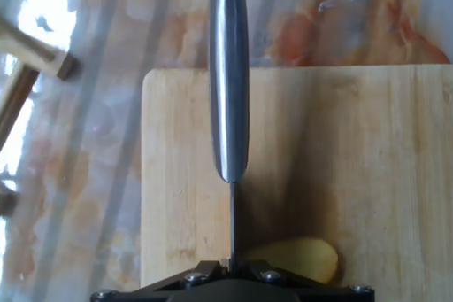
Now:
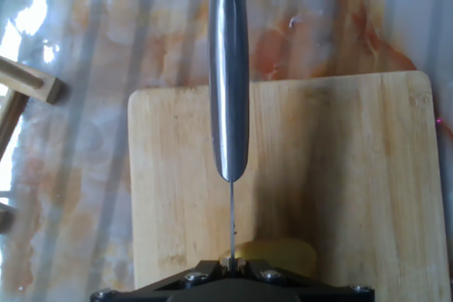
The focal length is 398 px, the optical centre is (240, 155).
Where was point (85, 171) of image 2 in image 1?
[94, 154]
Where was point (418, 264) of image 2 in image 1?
[445, 271]
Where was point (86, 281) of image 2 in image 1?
[90, 272]
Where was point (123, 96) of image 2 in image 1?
[138, 75]
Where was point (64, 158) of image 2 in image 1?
[72, 140]
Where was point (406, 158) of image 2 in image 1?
[437, 157]
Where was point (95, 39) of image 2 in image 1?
[111, 15]
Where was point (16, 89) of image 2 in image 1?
[26, 61]
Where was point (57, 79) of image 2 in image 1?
[69, 54]
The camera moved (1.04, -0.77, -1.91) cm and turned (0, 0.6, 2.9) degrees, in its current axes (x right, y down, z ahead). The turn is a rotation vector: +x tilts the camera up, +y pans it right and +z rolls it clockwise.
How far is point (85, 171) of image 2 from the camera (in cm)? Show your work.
Same point in image 1: (94, 154)
Lens distortion: small
Without the rotation = (94, 154) rotated by (0, -0.6, -2.9) degrees = (89, 162)
Disparity in y = 162 − 171 = -9 px, too small to triangulate
Depth ≈ 31.7 cm
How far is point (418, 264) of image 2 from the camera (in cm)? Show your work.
Same point in image 1: (445, 271)
Lens distortion: small
Without the rotation = (445, 271) rotated by (0, -0.6, -2.9) degrees = (445, 260)
Disparity in x = 445 − 418 = 27 px
Pixels from centre = 445 − 240 = 205 px
Depth = (focal length × move right − pixels from centre × move ahead) ÷ disparity = (398 × 1.04 − 205 × (-1.91)) ÷ 27 = (413.92 − (-391.55)) ÷ 27 = 805.47 ÷ 27 = 29.8 cm
